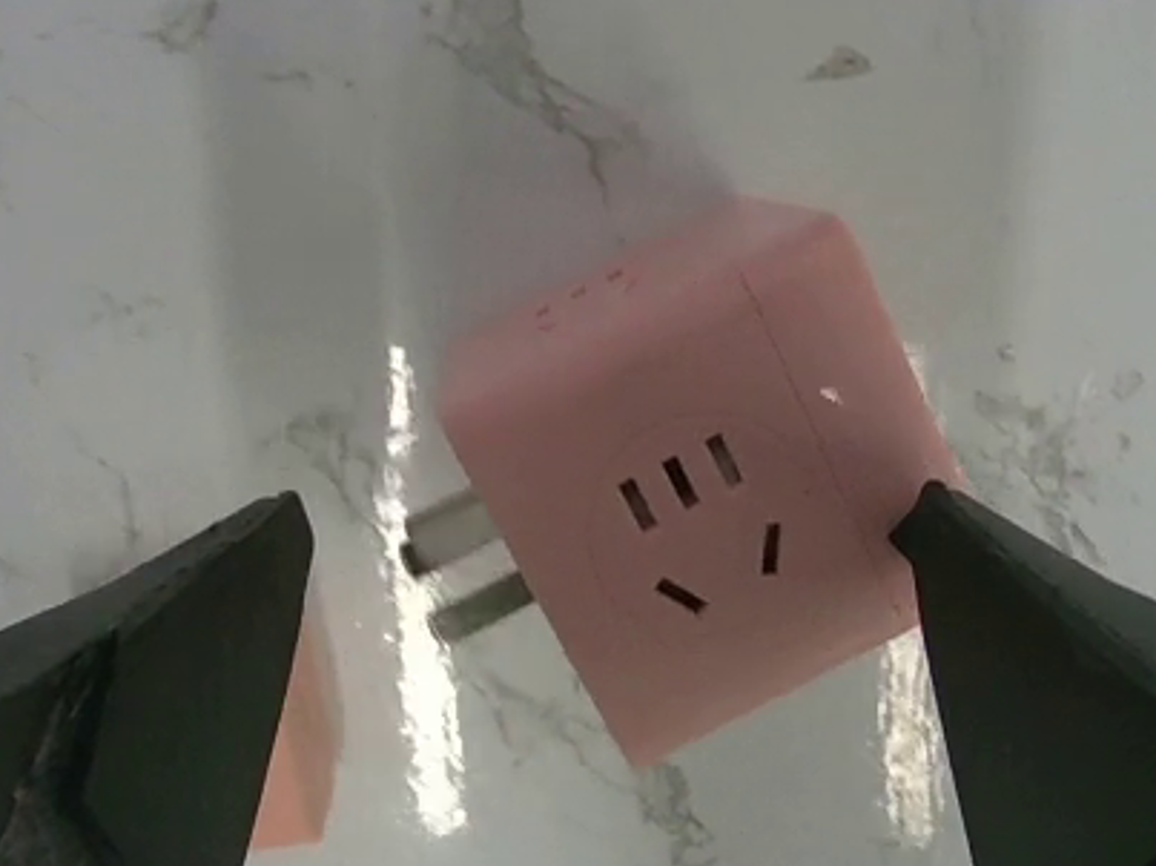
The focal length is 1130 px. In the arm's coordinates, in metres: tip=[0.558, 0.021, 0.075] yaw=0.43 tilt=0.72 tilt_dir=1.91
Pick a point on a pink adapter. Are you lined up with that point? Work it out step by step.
Pink adapter: at (695, 440)
Spot straight below the gripper: (606, 520)
Offset right in the image ≈ 0.011 m
Offset up in the image ≈ 0.012 m
Image right, in the arm's axes = (cos(yaw), sin(yaw)) = (cos(0.43), sin(0.43)) = (0.909, 0.417)
Image up, in the arm's axes = (-sin(yaw), cos(yaw)) = (-0.417, 0.909)
Move = offset right · image right + offset up · image up = 0.011 · (0.909, 0.417) + 0.012 · (-0.417, 0.909) = (0.005, 0.015) m
Goal = tip + move = (0.558, 0.021) + (0.005, 0.015) = (0.563, 0.036) m
Length of the move = √(0.005² + 0.015²) = 0.016 m
Lined up (within 0.02 m)? 0.016 < 0.02, so yes
